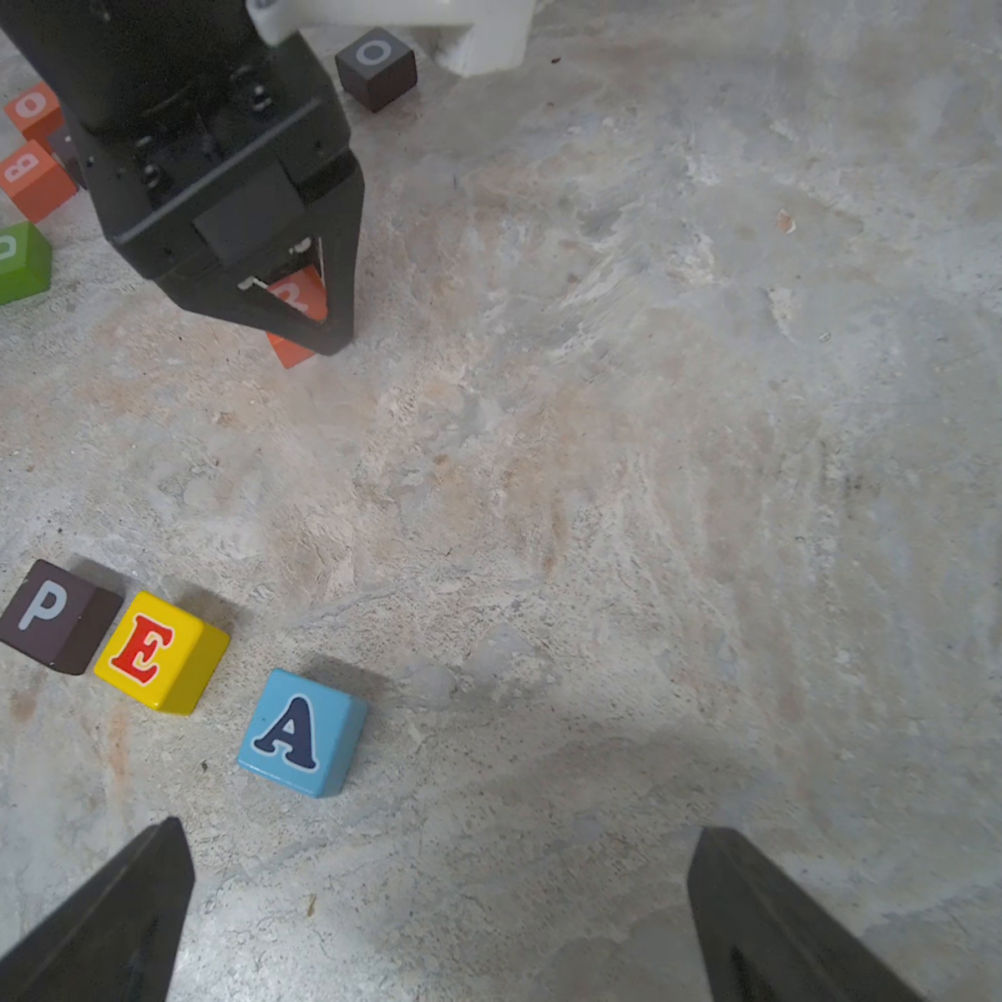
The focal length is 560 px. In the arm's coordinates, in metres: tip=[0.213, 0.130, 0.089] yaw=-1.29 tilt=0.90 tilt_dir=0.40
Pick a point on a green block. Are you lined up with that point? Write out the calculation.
Green block: at (13, 252)
Spot straight below the gripper: (481, 832)
Gap right in the image ~ -0.221 m
Gap up in the image ~ 0.232 m
Image right, in the arm's axes = (cos(yaw), sin(yaw)) = (cos(-1.29), sin(-1.29)) = (0.277, -0.961)
Image up, in the arm's axes = (-sin(yaw), cos(yaw)) = (0.961, 0.277)
Move = gap right * image right + gap up * image up = -0.221 * (0.277, -0.961) + 0.232 * (0.961, 0.277) = (0.162, 0.277) m
Goal = tip + move = (0.213, 0.130) + (0.162, 0.277) = (0.375, 0.407) m
Distance to move = sqrt(0.162**2 + 0.277**2) = 0.321 m
Lined up (within 0.02 m)? 0.321 >= 0.02, so no
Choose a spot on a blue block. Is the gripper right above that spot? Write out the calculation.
Blue block: at (303, 736)
Spot straight below the gripper: (481, 832)
Gap right in the image ~ -0.051 m
Gap up in the image ~ 0.024 m
Image right, in the arm's axes = (cos(yaw), sin(yaw)) = (cos(-1.29), sin(-1.29)) = (0.277, -0.961)
Image up, in the arm's axes = (-sin(yaw), cos(yaw)) = (0.961, 0.277)
Move = gap right * image right + gap up * image up = -0.051 * (0.277, -0.961) + 0.024 * (0.961, 0.277) = (0.009, 0.056) m
Goal = tip + move = (0.213, 0.130) + (0.009, 0.056) = (0.222, 0.186) m
Distance to move = sqrt(0.009**2 + 0.056**2) = 0.057 m
Lined up (within 0.02 m)? 0.057 >= 0.02, so no
